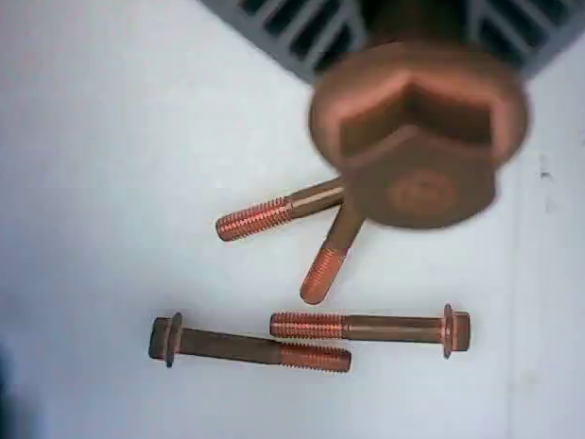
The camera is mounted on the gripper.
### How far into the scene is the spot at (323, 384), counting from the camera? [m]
0.291 meters

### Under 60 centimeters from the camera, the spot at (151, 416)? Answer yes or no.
yes

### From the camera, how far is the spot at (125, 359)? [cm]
28.7 centimeters

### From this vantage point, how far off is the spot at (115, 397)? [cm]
28.0 centimeters

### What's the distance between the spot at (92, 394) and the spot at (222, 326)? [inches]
3.7 inches

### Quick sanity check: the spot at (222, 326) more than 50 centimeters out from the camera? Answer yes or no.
no

